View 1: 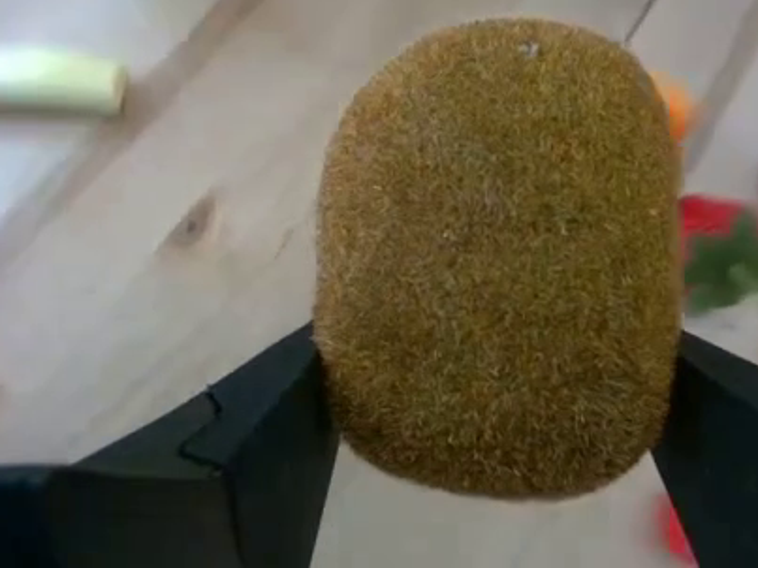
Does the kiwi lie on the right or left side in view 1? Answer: right
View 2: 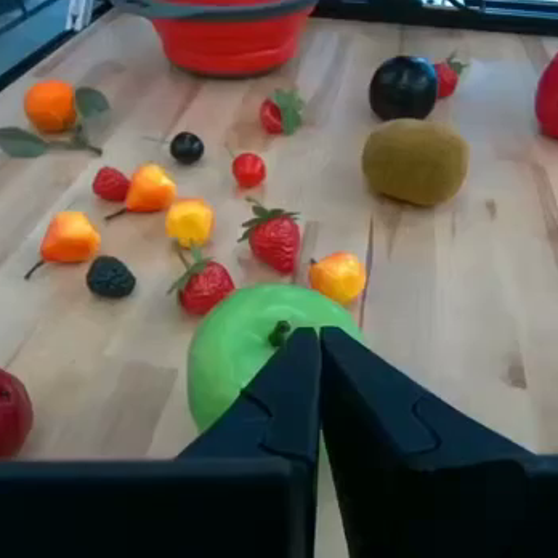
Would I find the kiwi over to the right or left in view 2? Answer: right
